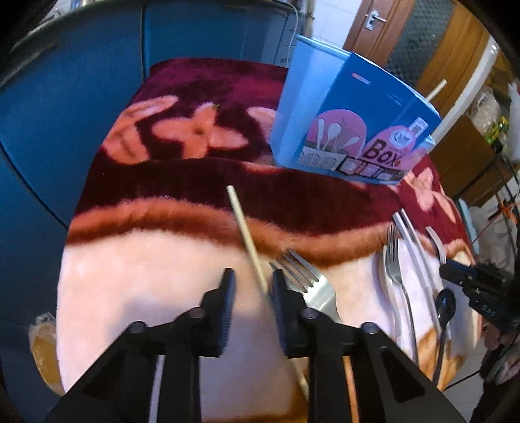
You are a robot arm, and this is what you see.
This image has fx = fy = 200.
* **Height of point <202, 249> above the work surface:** 0mm
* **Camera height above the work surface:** 128mm
